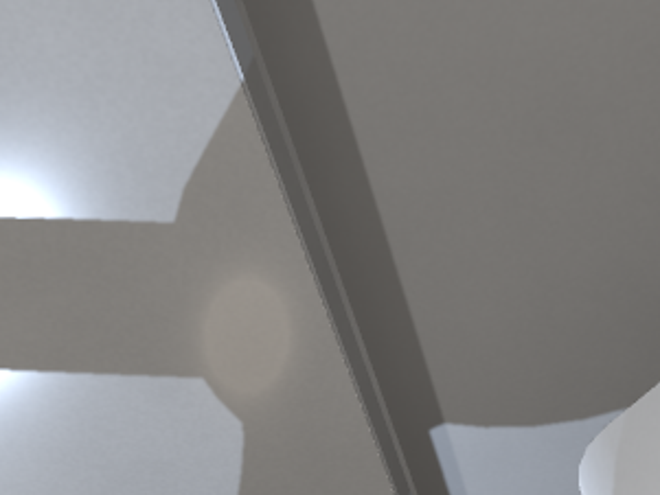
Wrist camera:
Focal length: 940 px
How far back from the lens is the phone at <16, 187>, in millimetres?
98 millimeters
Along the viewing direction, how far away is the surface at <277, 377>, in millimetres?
116 millimeters
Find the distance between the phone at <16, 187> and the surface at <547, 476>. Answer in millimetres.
87 millimeters
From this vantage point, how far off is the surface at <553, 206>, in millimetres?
114 millimeters
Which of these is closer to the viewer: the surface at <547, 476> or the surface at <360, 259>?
the surface at <360, 259>
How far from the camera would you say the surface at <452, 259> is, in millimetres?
118 millimeters
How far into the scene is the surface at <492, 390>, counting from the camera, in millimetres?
131 millimeters
